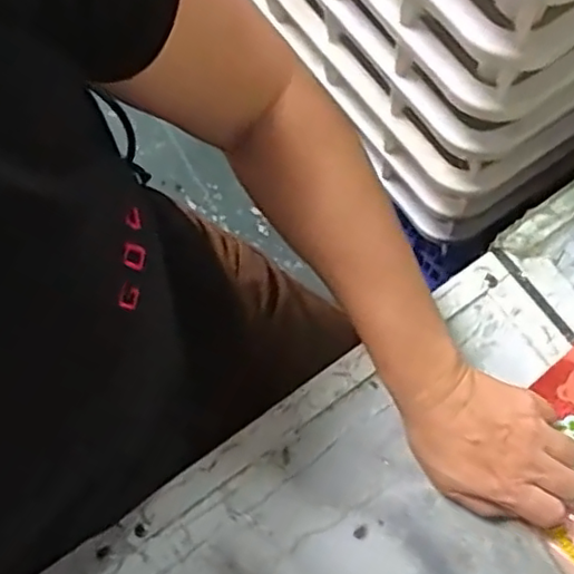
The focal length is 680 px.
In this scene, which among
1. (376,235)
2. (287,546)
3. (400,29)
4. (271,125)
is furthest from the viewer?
(400,29)

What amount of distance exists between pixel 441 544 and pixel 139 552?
0.220 metres

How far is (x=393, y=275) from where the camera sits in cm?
43.4

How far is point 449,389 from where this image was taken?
1.461ft

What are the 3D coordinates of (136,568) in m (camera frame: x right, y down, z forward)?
(-0.108, 0.203, 0.485)

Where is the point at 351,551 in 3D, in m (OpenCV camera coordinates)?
(0.047, 0.193, 0.478)

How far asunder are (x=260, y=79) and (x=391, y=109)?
30.3 centimetres

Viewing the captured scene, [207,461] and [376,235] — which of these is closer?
[376,235]

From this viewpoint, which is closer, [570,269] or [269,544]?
[269,544]

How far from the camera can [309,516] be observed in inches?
19.28

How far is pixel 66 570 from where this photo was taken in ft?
1.595

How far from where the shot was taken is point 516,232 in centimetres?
55.0

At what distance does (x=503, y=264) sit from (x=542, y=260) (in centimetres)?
3.3

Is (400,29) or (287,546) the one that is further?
(400,29)

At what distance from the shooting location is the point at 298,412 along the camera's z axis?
513mm

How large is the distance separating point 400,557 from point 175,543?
164 mm

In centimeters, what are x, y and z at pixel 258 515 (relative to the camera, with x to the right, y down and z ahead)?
(-2.1, 16.9, 49.3)

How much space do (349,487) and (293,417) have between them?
2.67 inches

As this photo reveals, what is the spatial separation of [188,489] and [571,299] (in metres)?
0.334

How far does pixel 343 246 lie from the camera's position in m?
0.424

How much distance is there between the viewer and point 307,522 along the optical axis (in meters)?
0.488

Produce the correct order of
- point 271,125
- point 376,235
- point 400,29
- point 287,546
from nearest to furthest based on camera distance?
point 271,125 < point 376,235 < point 287,546 < point 400,29

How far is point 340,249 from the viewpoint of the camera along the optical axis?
42.5 centimetres
